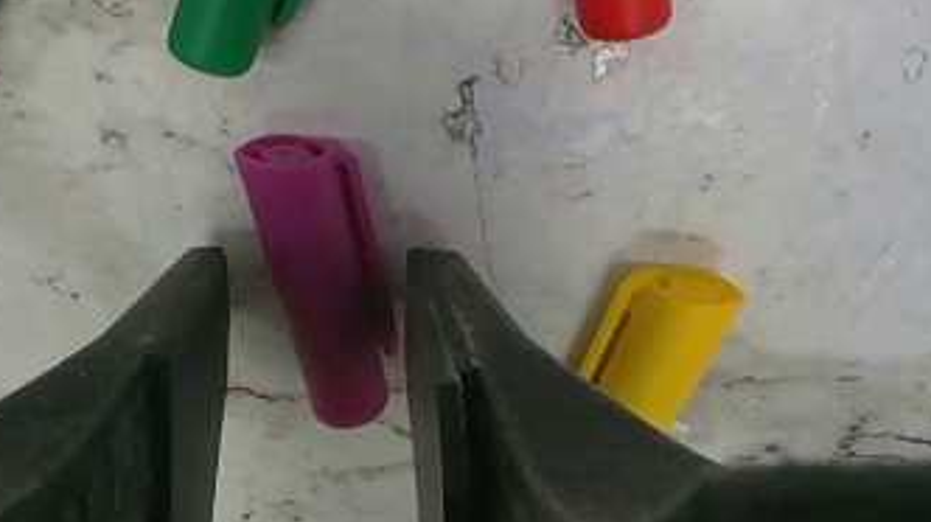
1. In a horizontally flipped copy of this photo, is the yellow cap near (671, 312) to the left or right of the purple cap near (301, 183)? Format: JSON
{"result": "left"}
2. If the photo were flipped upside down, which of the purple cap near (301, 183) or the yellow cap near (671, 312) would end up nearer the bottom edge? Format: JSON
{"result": "the purple cap"}
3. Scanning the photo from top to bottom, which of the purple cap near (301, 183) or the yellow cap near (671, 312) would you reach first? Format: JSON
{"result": "the purple cap"}
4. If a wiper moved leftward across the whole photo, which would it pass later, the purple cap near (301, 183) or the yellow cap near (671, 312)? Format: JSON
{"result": "the purple cap"}
